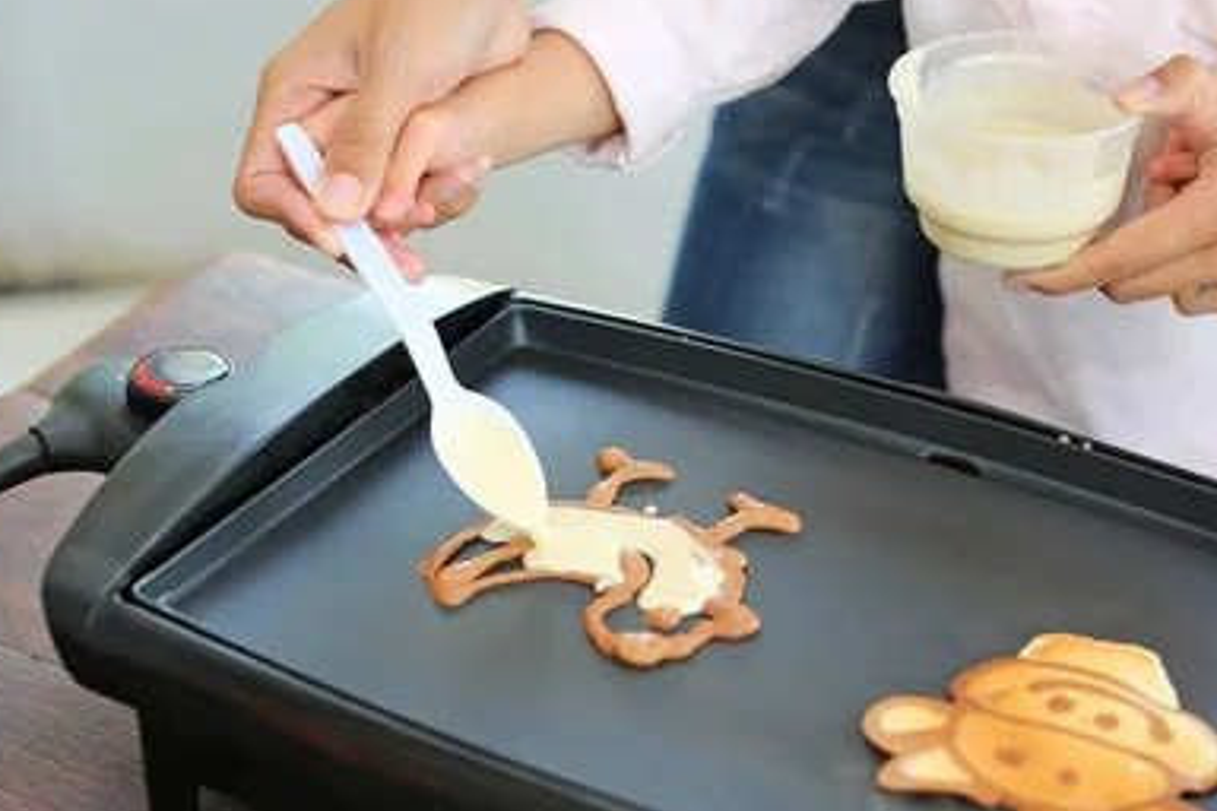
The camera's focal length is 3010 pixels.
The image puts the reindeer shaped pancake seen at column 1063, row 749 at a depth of 0.839 meters.
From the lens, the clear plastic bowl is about 0.995 meters away.
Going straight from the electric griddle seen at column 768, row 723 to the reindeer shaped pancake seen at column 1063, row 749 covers 0.083 meters.
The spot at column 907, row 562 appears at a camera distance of 0.916 meters.
